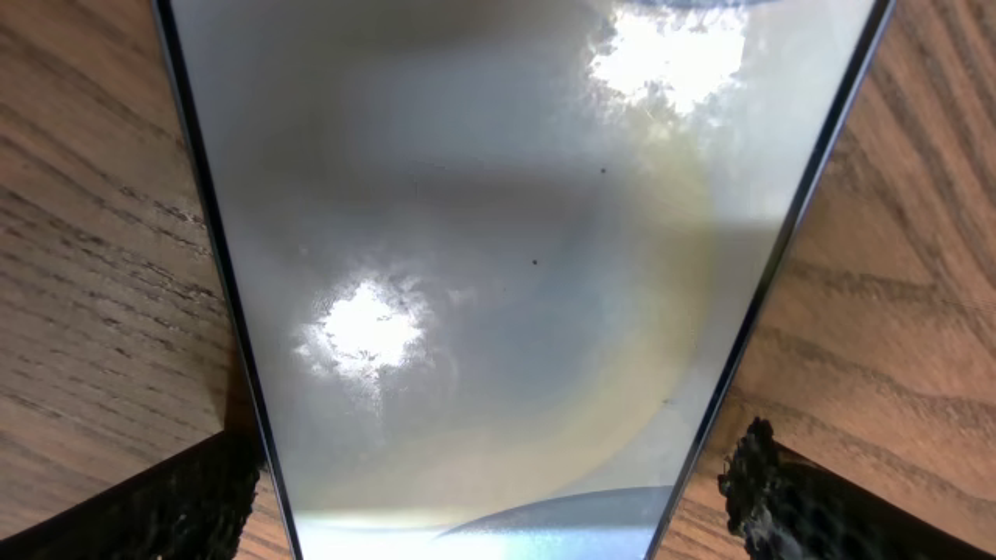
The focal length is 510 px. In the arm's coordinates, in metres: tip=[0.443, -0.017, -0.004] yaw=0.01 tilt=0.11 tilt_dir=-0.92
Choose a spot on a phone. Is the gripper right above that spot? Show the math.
Phone: pixel (506, 173)
Where the gripper would land: (493, 442)
Offset right in the image ≈ 0.002 m
Offset up in the image ≈ 0.055 m
Image right, in the arm's axes = (cos(yaw), sin(yaw)) = (cos(0.01), sin(0.01)) = (1.000, 0.010)
Image up, in the arm's axes = (-sin(yaw), cos(yaw)) = (-0.010, 1.000)
Move = offset right · image right + offset up · image up = 0.002 · (1.000, 0.010) + 0.055 · (-0.010, 1.000) = (0.001, 0.055) m
Target = tip + move = (0.443, -0.017) + (0.001, 0.055) = (0.444, 0.038) m
Length of the move = √(0.001² + 0.055²) = 0.055 m
Lined up (within 0.02 m)? 0.055 ≥ 0.02, so no
